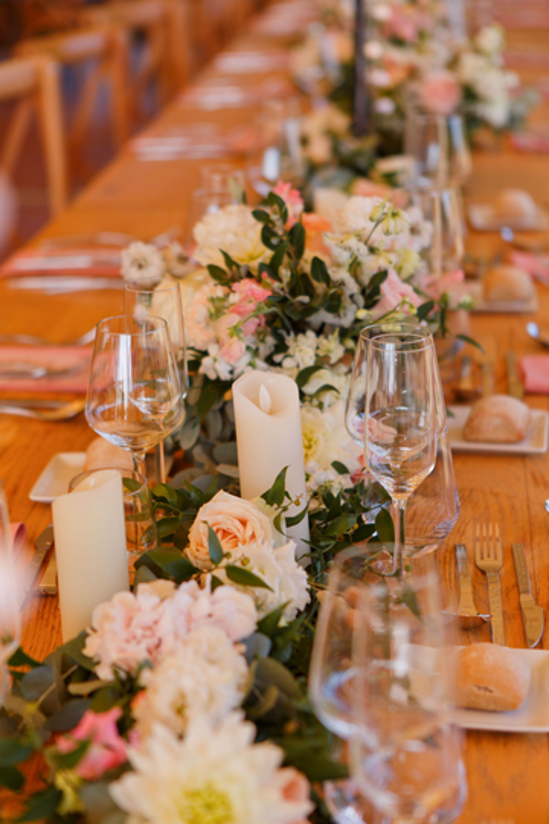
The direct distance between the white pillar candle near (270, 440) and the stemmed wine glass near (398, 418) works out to 11.0 cm.
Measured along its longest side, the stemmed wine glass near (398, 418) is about 20.2 cm.
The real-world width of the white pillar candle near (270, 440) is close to 5.5 cm.
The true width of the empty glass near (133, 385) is 8.2 cm.
